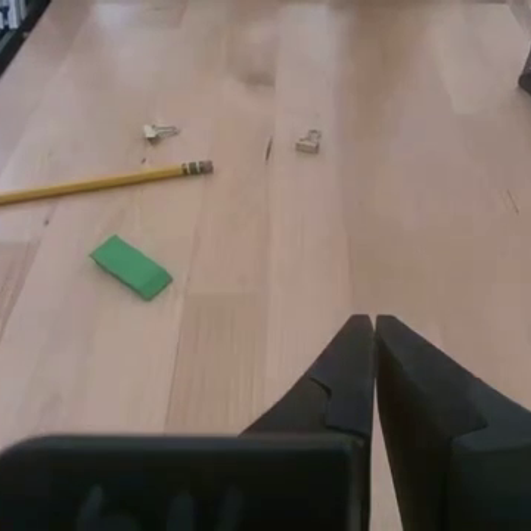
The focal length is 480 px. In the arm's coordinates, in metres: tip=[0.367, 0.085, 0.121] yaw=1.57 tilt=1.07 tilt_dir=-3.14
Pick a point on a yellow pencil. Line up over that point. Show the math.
Yellow pencil: at (192, 168)
Where the gripper would land: (357, 498)
Offset right in the image ≈ -0.108 m
Offset up in the image ≈ 0.207 m
Image right, in the arm's axes = (cos(yaw), sin(yaw)) = (cos(1.57), sin(1.57)) = (0.001, 1.000)
Image up, in the arm's axes = (-sin(yaw), cos(yaw)) = (-1.000, 0.001)
Move = offset right · image right + offset up · image up = -0.108 · (0.001, 1.000) + 0.207 · (-1.000, 0.001) = (-0.207, -0.108) m
Goal = tip + move = (0.367, 0.085) + (-0.207, -0.108) = (0.160, -0.023) m
Length of the move = √((-0.207)² + (-0.108)²) = 0.233 m
Lined up before the move (within 0.02 m)? 0.233 ≥ 0.02, so no
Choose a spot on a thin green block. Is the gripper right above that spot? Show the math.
Thin green block: at (120, 258)
Where the gripper would land: (357, 498)
Offset right in the image ≈ -0.136 m
Offset up in the image ≈ 0.126 m
Image right, in the arm's axes = (cos(yaw), sin(yaw)) = (cos(1.57), sin(1.57)) = (0.001, 1.000)
Image up, in the arm's axes = (-sin(yaw), cos(yaw)) = (-1.000, 0.001)
Move = offset right · image right + offset up · image up = -0.136 · (0.001, 1.000) + 0.126 · (-1.000, 0.001) = (-0.126, -0.136) m
Goal = tip + move = (0.367, 0.085) + (-0.126, -0.136) = (0.241, -0.051) m
Length of the move = √((-0.126)² + (-0.136)²) = 0.185 m
Lined up (within 0.02 m)? 0.185 ≥ 0.02, so no
